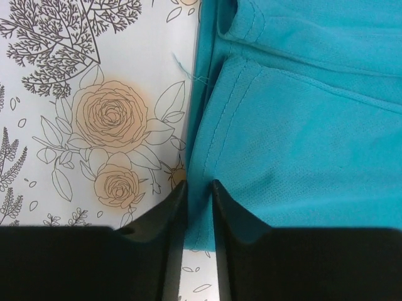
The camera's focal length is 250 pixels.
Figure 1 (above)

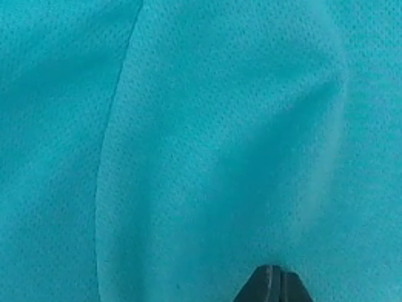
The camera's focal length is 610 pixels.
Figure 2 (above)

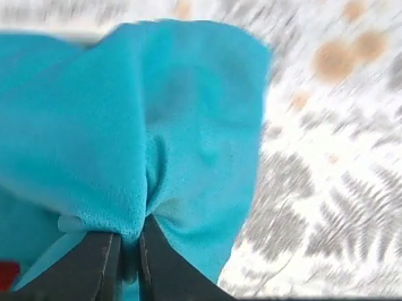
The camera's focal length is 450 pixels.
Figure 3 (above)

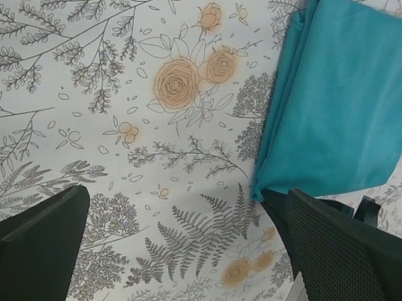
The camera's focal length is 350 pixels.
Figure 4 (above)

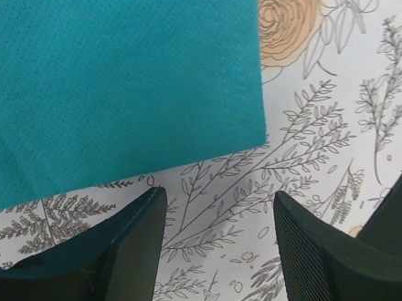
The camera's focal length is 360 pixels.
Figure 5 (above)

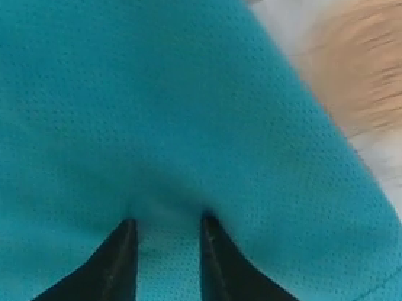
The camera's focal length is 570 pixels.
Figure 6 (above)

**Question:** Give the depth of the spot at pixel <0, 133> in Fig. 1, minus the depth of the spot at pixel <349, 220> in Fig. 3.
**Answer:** -33.5cm

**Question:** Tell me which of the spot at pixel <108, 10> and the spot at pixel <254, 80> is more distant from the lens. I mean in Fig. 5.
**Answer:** the spot at pixel <254, 80>

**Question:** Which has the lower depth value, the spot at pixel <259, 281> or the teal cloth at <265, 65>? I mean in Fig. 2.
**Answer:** the spot at pixel <259, 281>

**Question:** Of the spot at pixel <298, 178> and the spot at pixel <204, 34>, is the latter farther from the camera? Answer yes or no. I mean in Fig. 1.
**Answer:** no

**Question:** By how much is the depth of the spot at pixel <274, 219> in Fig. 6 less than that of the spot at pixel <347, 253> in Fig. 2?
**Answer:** 3.5cm

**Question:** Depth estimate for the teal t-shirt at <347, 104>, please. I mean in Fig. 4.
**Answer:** ~35.0cm

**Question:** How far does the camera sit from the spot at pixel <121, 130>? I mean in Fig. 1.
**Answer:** ~13.9cm

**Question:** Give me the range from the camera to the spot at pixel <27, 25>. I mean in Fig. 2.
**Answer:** ~15.4cm

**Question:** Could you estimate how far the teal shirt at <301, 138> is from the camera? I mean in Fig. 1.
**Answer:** ~15.0cm

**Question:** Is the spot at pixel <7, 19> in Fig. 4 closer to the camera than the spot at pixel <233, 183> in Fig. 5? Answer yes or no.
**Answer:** no

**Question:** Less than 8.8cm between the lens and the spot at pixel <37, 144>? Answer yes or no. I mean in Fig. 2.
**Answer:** no

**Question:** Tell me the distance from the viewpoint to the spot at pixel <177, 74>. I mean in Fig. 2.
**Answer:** ~16.3cm

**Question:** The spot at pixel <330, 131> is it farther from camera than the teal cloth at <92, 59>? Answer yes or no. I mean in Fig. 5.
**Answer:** yes

